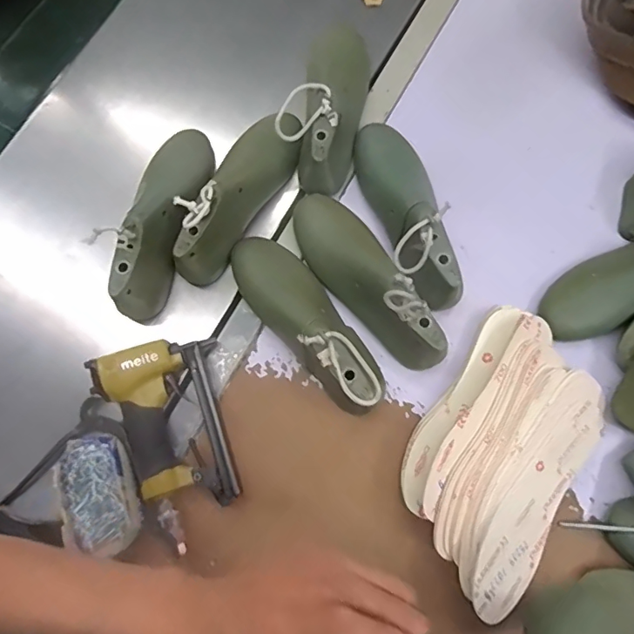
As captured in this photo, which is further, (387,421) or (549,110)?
(549,110)

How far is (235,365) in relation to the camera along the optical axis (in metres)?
0.582

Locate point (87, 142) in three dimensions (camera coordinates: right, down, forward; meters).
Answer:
(-0.321, -0.245, 0.679)

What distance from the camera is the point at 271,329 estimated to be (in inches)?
23.29

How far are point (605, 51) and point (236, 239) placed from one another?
1.751 feet

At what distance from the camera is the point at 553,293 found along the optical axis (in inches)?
23.47

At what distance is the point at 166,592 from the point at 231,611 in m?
0.047

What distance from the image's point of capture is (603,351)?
0.578 m

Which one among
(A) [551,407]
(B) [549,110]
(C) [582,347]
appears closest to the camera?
(A) [551,407]

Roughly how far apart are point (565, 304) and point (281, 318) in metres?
0.343

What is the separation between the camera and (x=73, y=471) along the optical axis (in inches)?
21.13

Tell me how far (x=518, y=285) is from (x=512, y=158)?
18.1cm

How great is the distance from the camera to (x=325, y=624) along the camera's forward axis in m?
0.271

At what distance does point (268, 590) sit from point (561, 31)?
0.774 m

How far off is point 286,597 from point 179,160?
0.514 m

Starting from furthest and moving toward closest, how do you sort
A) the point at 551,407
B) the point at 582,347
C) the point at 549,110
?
the point at 549,110 → the point at 582,347 → the point at 551,407

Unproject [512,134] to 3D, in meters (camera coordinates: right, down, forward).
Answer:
(0.265, -0.248, 0.658)

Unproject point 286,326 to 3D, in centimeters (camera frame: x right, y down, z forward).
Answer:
(-3.7, 1.1, 59.1)

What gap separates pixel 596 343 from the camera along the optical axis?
0.585 meters

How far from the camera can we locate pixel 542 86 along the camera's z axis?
66.6 centimetres

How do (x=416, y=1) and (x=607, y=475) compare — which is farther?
(x=416, y=1)

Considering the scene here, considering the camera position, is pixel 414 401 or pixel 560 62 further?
pixel 560 62

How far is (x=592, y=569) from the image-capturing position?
1.725 feet
